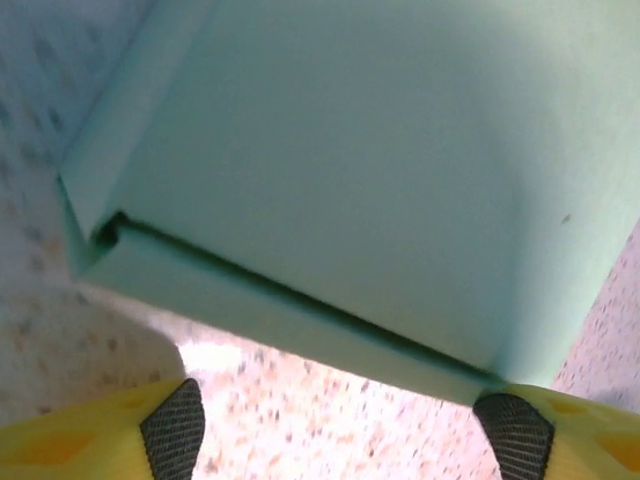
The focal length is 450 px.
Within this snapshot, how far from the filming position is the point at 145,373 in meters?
0.093

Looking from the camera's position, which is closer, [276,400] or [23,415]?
[23,415]

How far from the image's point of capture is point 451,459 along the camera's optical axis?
0.554 feet

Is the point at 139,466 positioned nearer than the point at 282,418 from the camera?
Yes

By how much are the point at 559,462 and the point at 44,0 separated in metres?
0.102

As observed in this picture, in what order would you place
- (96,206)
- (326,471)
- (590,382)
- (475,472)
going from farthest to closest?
(590,382), (475,472), (326,471), (96,206)

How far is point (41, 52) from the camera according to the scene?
0.069 m

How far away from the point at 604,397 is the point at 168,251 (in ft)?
0.847

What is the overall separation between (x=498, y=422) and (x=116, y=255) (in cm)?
7.6

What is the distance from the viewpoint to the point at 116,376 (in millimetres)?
90

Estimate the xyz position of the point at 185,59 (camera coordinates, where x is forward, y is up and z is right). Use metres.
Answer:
(0.063, 0.025, -0.019)

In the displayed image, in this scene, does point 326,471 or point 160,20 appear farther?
point 326,471

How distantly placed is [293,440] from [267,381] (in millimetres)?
23

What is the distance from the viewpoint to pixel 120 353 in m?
0.089

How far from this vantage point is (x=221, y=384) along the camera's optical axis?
104 millimetres

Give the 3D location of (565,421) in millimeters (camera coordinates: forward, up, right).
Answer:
(69, -29, 39)

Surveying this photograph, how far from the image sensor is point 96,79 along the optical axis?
0.242ft

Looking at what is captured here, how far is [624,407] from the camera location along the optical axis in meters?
0.261

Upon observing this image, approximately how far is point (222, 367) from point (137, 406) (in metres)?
0.026

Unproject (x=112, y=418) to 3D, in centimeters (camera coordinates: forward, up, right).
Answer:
(7.4, -2.9, -3.3)

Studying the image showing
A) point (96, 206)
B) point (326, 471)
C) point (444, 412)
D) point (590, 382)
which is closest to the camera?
point (96, 206)

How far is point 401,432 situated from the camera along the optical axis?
0.479ft

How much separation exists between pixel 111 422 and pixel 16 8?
0.063 metres
